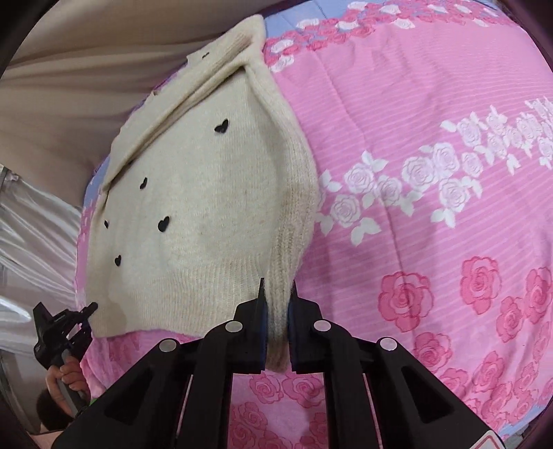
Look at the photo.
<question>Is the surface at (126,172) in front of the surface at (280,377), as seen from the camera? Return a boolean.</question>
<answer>false</answer>
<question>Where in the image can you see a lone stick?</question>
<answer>not in this picture</answer>
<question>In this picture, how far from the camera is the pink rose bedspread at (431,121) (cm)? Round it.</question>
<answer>12</answer>
